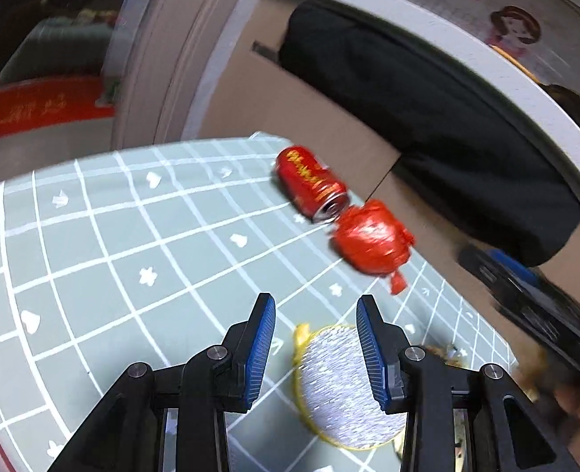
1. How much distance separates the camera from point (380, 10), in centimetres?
32.3 cm
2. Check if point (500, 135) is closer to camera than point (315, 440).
No
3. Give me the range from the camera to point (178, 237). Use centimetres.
21.5 cm
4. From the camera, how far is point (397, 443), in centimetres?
16.0 cm
